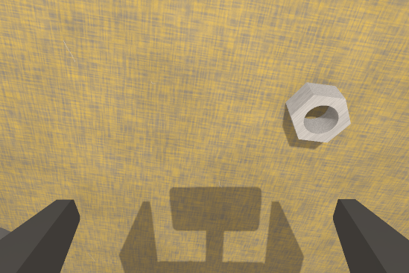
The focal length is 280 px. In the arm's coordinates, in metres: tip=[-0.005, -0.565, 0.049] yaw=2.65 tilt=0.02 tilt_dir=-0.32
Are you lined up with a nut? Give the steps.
Nut: at (323, 122)
Going straight down, the gripper lands at: (212, 91)
Offset right in the image: about 0.073 m
Offset up in the image: about -0.019 m
Image right, in the arm's axes = (cos(yaw), sin(yaw)) = (cos(2.65), sin(2.65)) = (-0.882, 0.472)
Image up, in the arm's axes = (-sin(yaw), cos(yaw)) = (-0.472, -0.882)
Move = offset right * image right + offset up * image up = 0.073 * (-0.882, 0.472) + (-0.019) * (-0.472, -0.882) = (-0.055, 0.051) m
Target = tip + move = (-0.005, -0.565) + (-0.055, 0.051) = (-0.060, -0.514) m
Distance to move = sqrt((-0.055)^2 + 0.051^2) = 0.075 m
Lined up (within 0.02 m)? 0.075 >= 0.02, so no
